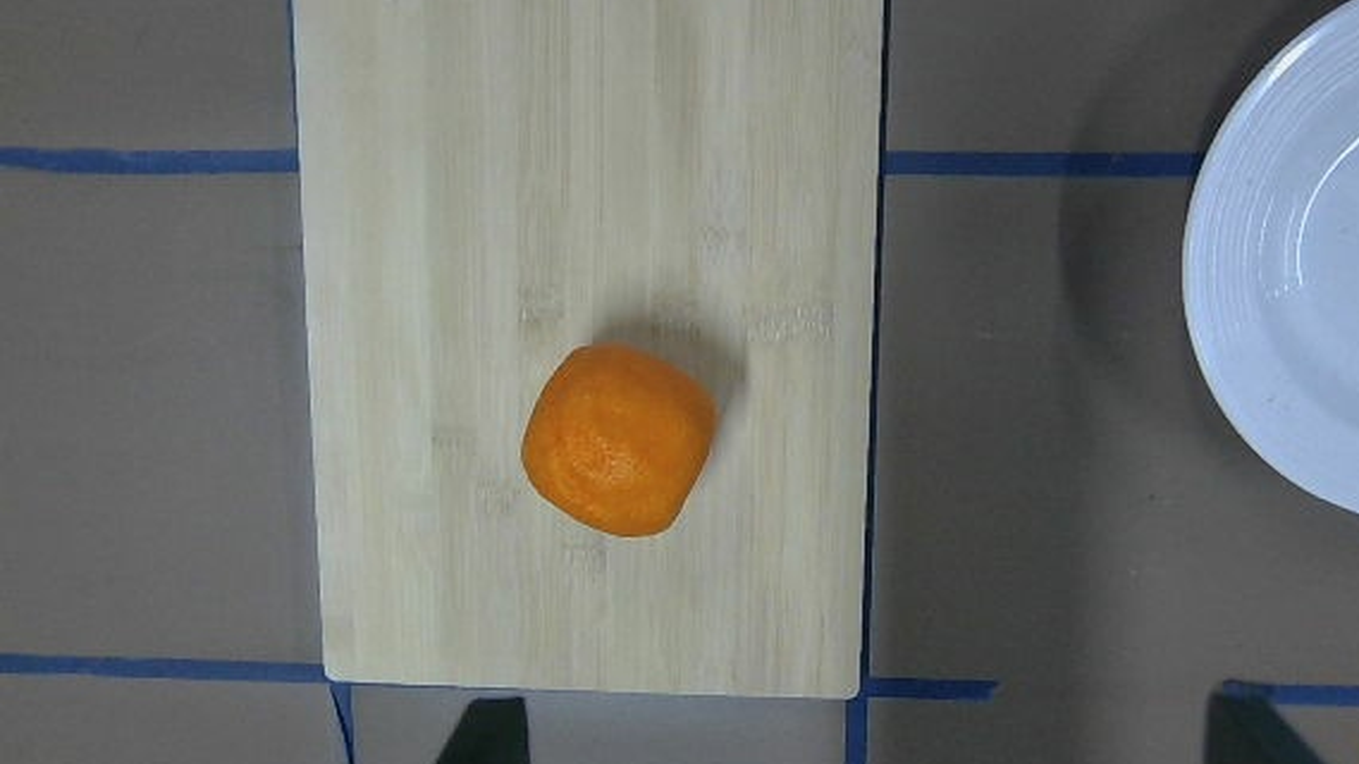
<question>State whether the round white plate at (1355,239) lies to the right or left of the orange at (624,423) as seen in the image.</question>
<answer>right</answer>
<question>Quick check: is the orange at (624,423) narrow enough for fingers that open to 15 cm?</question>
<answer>Yes.</answer>
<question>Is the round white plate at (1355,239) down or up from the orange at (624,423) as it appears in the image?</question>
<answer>up</answer>
